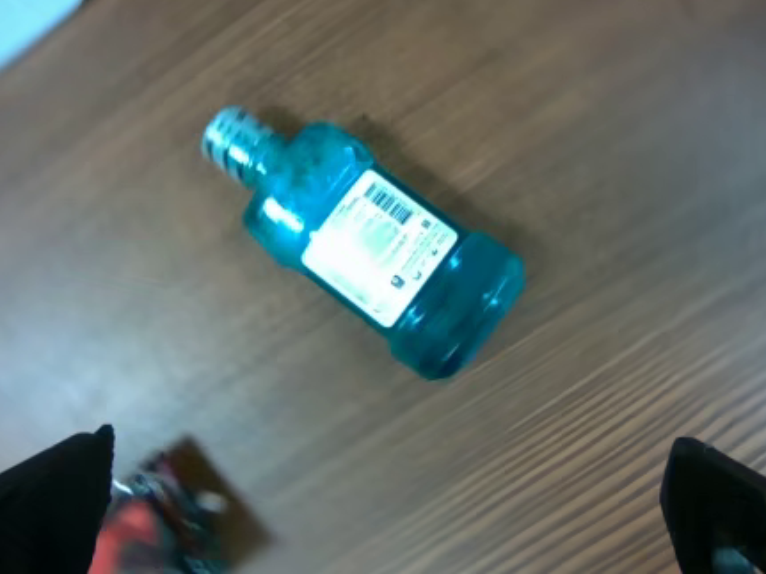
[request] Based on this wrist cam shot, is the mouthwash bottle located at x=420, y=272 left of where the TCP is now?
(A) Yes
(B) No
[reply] (B) No
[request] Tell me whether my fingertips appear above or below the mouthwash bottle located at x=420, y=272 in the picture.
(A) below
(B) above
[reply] (A) below
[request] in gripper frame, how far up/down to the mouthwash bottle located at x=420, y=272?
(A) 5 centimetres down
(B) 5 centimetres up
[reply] (A) 5 centimetres down
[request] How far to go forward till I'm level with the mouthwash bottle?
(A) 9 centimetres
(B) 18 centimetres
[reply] (B) 18 centimetres
